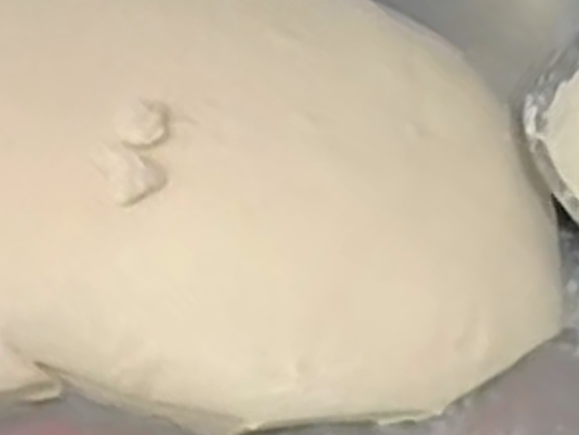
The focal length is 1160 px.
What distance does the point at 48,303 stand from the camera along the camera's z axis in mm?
555

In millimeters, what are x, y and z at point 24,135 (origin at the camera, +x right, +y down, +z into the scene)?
(-136, -42, 592)

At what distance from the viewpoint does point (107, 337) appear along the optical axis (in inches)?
21.74

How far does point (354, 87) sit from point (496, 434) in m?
0.201

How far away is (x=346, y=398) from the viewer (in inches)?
22.39

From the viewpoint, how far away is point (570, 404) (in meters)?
0.614

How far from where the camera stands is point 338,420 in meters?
0.575

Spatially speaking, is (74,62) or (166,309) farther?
(74,62)

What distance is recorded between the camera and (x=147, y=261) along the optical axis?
0.562m

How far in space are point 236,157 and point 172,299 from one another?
0.289 ft

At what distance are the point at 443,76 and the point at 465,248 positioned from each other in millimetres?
115

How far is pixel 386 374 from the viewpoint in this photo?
0.572 meters

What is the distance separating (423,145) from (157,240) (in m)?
0.161

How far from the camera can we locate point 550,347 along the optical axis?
2.064 feet

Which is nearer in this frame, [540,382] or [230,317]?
[230,317]

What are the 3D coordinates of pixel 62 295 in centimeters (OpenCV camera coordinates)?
(-11.0, 3.8, 55.5)

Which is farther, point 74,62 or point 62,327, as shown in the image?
point 74,62

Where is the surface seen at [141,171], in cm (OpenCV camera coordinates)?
(-7.5, -2.3, 58.5)

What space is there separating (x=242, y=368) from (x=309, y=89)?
0.553 ft

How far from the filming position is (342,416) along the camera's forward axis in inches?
22.49

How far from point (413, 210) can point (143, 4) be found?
7.50 inches
